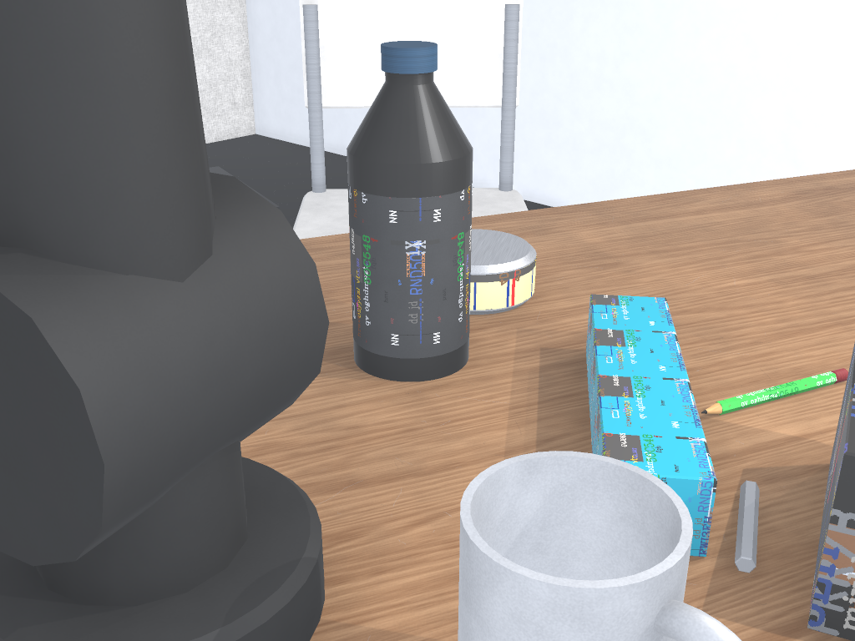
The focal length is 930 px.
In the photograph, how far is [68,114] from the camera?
24.8cm

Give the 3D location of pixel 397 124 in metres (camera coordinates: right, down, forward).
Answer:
(-0.016, -0.102, 0.484)

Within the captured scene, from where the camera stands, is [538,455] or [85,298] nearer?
[85,298]

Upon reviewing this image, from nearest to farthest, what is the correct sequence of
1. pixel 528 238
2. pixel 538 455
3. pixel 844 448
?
1. pixel 538 455
2. pixel 844 448
3. pixel 528 238

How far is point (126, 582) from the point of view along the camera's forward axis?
1.001ft

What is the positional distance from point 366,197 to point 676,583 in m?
0.299

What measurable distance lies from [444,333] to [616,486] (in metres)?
0.242

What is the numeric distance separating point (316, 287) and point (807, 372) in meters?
0.342

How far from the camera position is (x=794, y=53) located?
2.618 meters

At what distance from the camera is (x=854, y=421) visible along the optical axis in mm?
337

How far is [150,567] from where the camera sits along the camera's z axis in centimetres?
30.6

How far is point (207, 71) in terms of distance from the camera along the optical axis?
4.184 m

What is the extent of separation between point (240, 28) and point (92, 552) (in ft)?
13.968

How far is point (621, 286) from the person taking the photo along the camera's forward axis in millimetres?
668

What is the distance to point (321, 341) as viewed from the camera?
335mm

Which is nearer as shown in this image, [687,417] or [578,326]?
[687,417]

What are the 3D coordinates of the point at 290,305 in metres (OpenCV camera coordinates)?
(-0.047, -0.005, 0.315)
